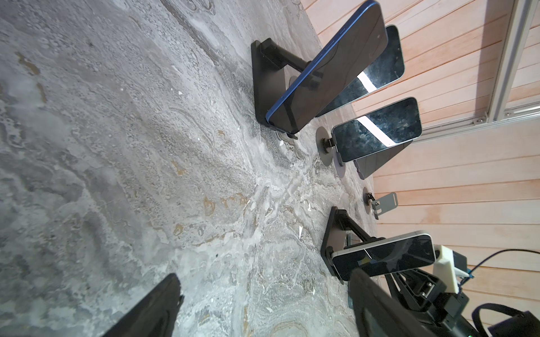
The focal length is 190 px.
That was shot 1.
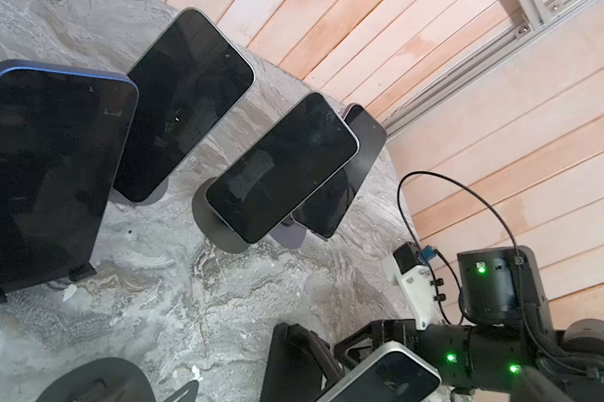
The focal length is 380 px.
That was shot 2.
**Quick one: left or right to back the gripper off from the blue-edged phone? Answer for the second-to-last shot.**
Left.

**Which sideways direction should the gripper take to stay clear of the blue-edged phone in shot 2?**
Right.

